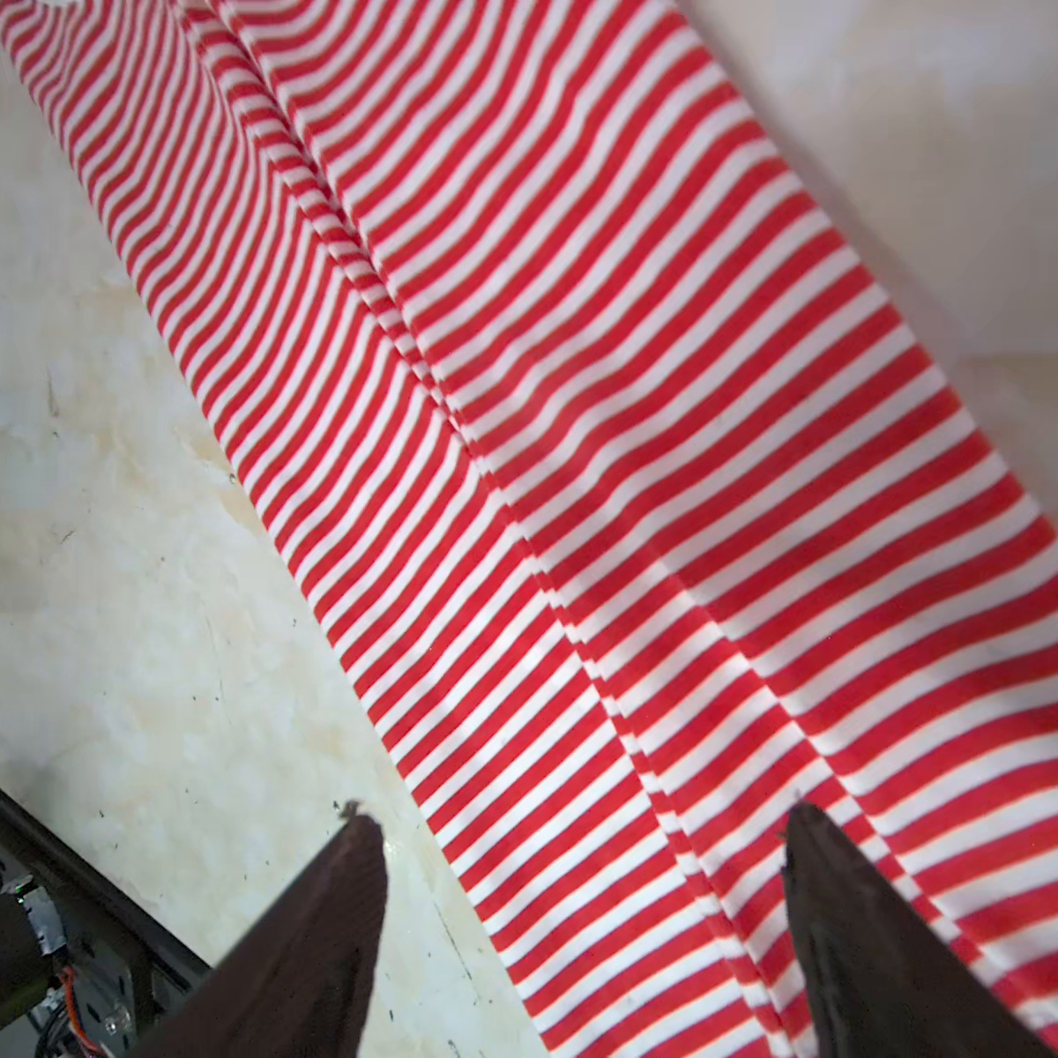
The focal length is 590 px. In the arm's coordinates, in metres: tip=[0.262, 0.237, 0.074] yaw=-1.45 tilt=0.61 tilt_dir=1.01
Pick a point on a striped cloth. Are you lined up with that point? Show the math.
Striped cloth: at (685, 575)
Spot straight below the gripper: (712, 705)
Gap right in the picture ≈ -0.007 m
Gap up in the picture ≈ 0.031 m
Picture right, in the arm's axes = (cos(yaw), sin(yaw)) = (cos(-1.45), sin(-1.45)) = (0.121, -0.993)
Picture up, in the arm's axes = (-sin(yaw), cos(yaw)) = (0.993, 0.121)
Move = gap right · picture right + gap up · picture up = -0.007 · (0.121, -0.993) + 0.031 · (0.993, 0.121) = (0.030, 0.011) m
New position = tip + move = (0.262, 0.237) + (0.030, 0.011) = (0.292, 0.248) m
Length of the move = √(0.030² + 0.011²) = 0.032 m
Lined up (within 0.02 m)? 0.032 ≥ 0.02, so no
